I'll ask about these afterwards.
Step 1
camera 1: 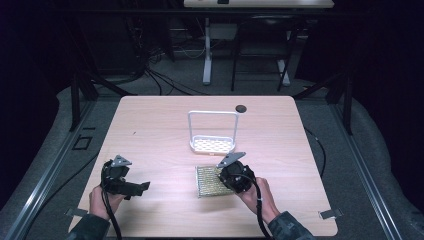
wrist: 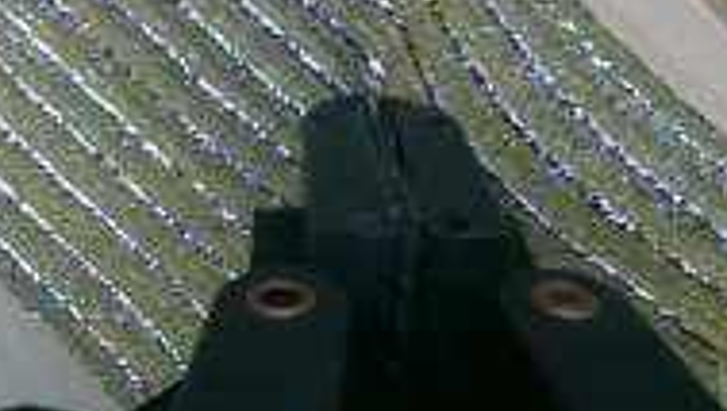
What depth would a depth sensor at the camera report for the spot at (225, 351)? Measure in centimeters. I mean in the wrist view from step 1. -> 6.7 centimetres
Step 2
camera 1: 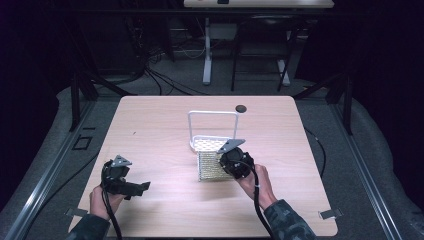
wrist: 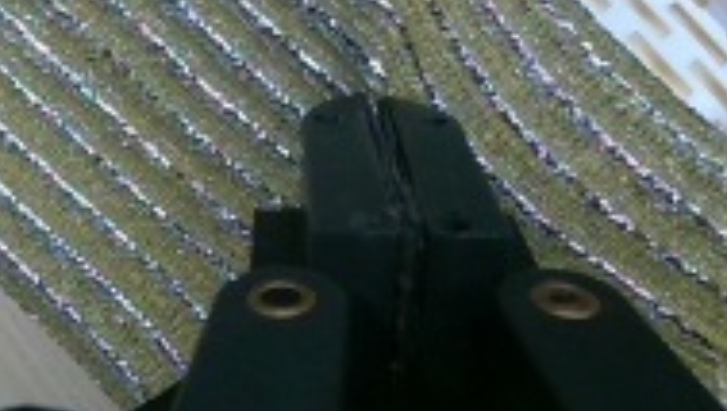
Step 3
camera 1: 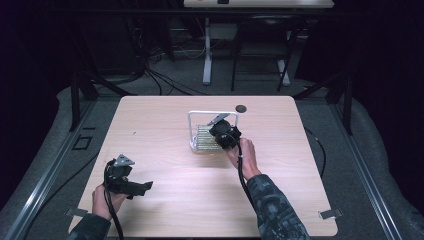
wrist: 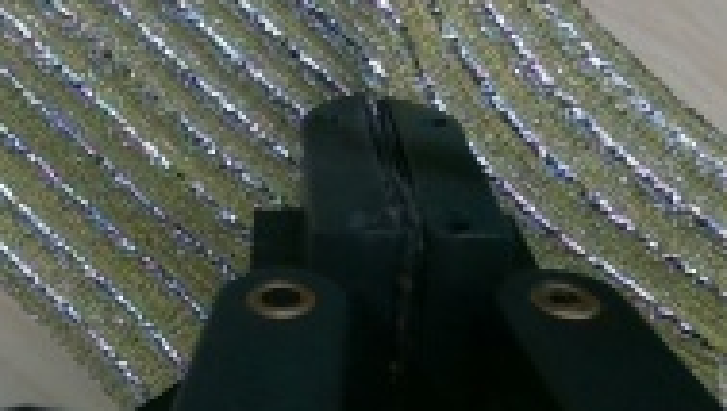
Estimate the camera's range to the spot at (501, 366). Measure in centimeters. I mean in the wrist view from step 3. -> 7.5 centimetres
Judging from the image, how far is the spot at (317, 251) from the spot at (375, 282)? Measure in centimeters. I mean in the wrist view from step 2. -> 0.6 centimetres
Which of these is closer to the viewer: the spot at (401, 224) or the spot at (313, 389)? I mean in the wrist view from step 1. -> the spot at (313, 389)
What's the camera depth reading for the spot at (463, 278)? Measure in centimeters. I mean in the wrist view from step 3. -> 8.1 centimetres
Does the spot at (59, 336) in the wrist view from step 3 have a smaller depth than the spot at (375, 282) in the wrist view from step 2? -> no
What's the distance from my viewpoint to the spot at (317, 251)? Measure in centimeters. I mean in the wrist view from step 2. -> 8.0 centimetres
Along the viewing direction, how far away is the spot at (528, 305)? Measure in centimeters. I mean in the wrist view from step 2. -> 7.4 centimetres
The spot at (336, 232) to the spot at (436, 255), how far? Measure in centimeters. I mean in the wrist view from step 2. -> 1.0 centimetres
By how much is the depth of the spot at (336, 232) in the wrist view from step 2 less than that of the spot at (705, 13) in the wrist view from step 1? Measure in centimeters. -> 13.8 centimetres
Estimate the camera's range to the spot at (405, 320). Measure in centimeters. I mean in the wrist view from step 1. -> 8.3 centimetres
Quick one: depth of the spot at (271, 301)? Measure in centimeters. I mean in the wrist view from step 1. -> 7.5 centimetres
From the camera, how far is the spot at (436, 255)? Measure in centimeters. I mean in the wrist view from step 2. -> 7.9 centimetres
